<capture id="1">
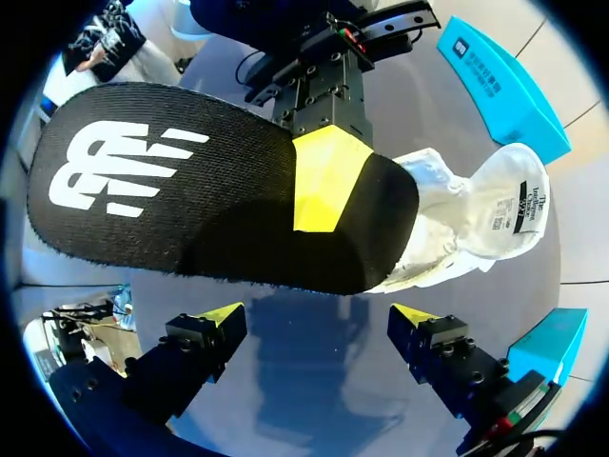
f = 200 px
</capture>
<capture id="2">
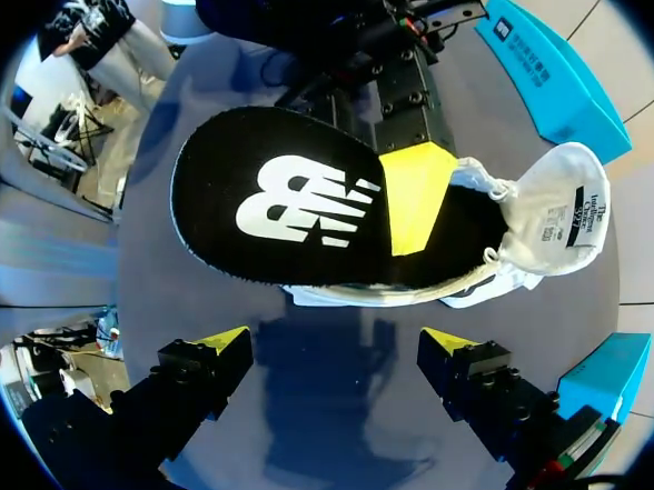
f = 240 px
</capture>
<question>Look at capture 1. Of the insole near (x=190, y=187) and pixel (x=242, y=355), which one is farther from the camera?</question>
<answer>pixel (x=242, y=355)</answer>
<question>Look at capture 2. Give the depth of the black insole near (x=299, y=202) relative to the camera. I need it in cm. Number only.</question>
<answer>6.8</answer>
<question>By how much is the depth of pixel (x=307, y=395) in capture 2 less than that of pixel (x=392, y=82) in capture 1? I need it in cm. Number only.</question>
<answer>6.3</answer>
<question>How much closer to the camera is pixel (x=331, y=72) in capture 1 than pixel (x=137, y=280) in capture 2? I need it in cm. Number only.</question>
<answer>15.0</answer>
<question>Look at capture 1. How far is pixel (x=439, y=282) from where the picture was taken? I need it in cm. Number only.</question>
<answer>20.9</answer>
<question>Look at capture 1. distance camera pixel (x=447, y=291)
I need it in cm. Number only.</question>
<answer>21.2</answer>
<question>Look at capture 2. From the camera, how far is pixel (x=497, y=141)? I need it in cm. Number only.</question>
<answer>23.6</answer>
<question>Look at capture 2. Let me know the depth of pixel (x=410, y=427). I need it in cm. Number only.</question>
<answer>18.7</answer>
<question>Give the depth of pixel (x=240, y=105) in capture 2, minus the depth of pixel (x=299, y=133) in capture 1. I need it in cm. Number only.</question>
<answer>17.8</answer>
